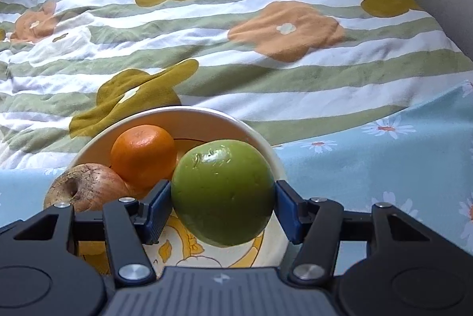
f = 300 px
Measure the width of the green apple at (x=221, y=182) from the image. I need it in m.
roughly 0.045 meters

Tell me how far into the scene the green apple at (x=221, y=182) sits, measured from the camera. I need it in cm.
The camera is 12.0 centimeters from the green apple at (x=221, y=182).

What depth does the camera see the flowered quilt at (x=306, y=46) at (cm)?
I'd say 65.3 centimeters.

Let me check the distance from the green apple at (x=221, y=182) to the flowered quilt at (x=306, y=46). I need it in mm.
They're about 599 millimeters apart.

